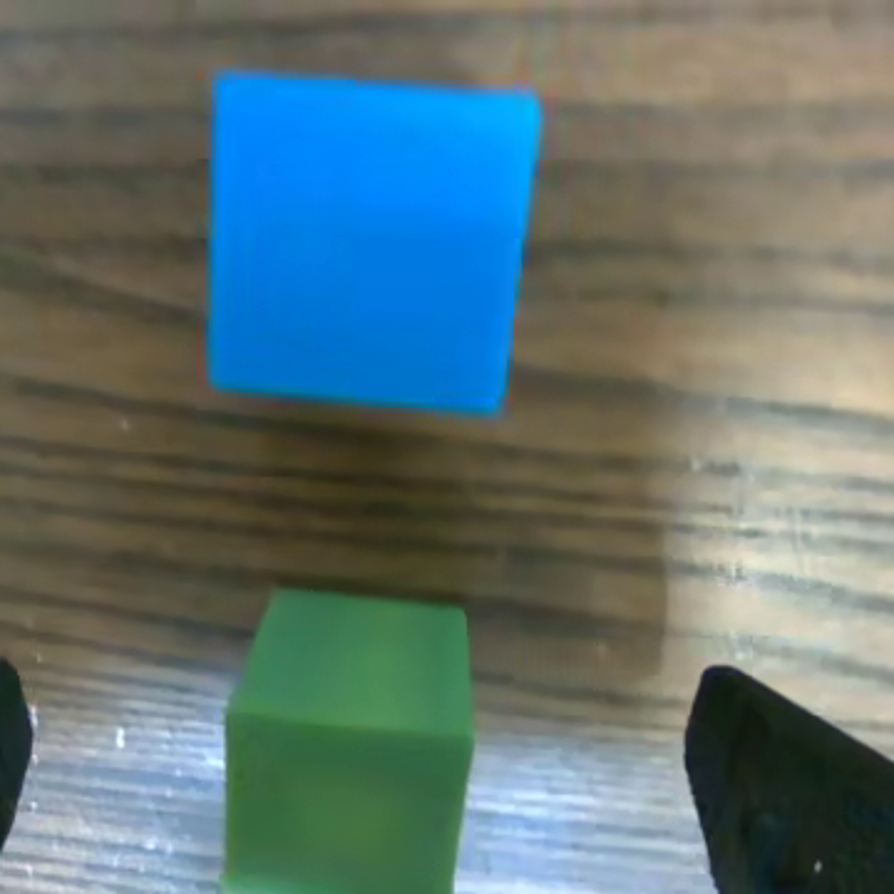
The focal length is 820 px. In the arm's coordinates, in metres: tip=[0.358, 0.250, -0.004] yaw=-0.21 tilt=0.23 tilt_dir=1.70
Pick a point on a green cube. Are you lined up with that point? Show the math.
Green cube: pixel (351, 728)
Where the gripper would land: (353, 705)
Offset right in the image ≈ 0.001 m
Offset up in the image ≈ 0.007 m (measured parallel to the ground, though from here the point appears below the landing spot)
Image right, in the arm's axes = (cos(yaw), sin(yaw)) = (cos(-0.21), sin(-0.21)) = (0.978, -0.208)
Image up, in the arm's axes = (-sin(yaw), cos(yaw)) = (0.208, 0.978)
Move = offset right · image right + offset up · image up = 0.001 · (0.978, -0.208) + 0.007 · (0.208, 0.978) = (0.002, 0.007) m
New position = tip + move = (0.358, 0.250) + (0.002, 0.007) = (0.360, 0.257) m
Distance to move = √(0.002² + 0.007²) = 0.007 m
Lined up (within 0.02 m)? 0.007 < 0.02, so yes
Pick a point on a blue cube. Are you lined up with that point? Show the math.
Blue cube: pixel (368, 237)
Where the gripper would land: (353, 705)
Offset right in the image ≈ 0.001 m
Offset up in the image ≈ 0.057 m
Image right, in the arm's axes = (cos(yaw), sin(yaw)) = (cos(-0.21), sin(-0.21)) = (0.978, -0.208)
Image up, in the arm's axes = (-sin(yaw), cos(yaw)) = (0.208, 0.978)
Move = offset right · image right + offset up · image up = 0.001 · (0.978, -0.208) + 0.057 · (0.208, 0.978) = (0.013, 0.056) m
New position = tip + move = (0.358, 0.250) + (0.013, 0.056) = (0.371, 0.306) m
Distance to move = √(0.013² + 0.056²) = 0.057 m
Lined up (within 0.02 m)? 0.057 ≥ 0.02, so no
